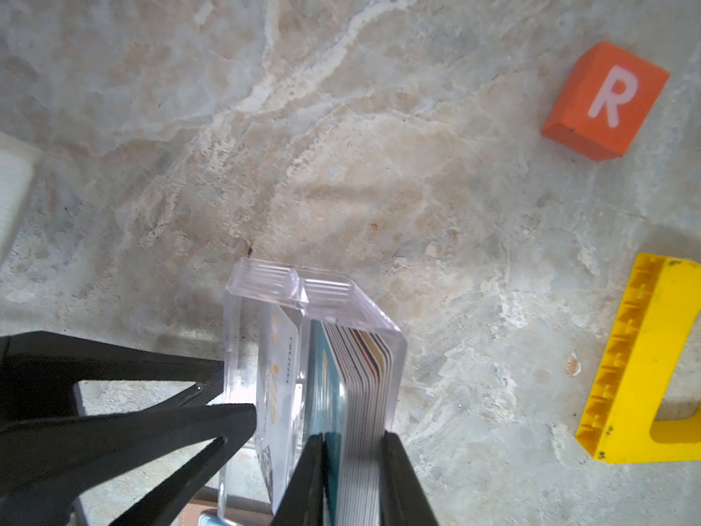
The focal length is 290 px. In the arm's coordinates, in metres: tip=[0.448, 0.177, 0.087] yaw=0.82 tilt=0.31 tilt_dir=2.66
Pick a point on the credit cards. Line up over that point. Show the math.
Credit cards: at (362, 401)
Spot straight below the gripper: (350, 452)
Error right in the picture ≈ 0.004 m
Error up in the picture ≈ 0.022 m
Picture right, in the arm's axes = (cos(yaw), sin(yaw)) = (cos(0.82), sin(0.82)) = (0.682, 0.731)
Picture up, in the arm's axes = (-sin(yaw), cos(yaw)) = (-0.731, 0.682)
Move = error right × picture right + error up × picture up = 0.004 × (0.682, 0.731) + 0.022 × (-0.731, 0.682) = (-0.013, 0.018) m
Target = tip + move = (0.448, 0.177) + (-0.013, 0.018) = (0.435, 0.195) m
Distance to move = √((-0.013)² + 0.018²) = 0.022 m
Already lined up (within 0.02 m)? 0.022 ≥ 0.02, so no
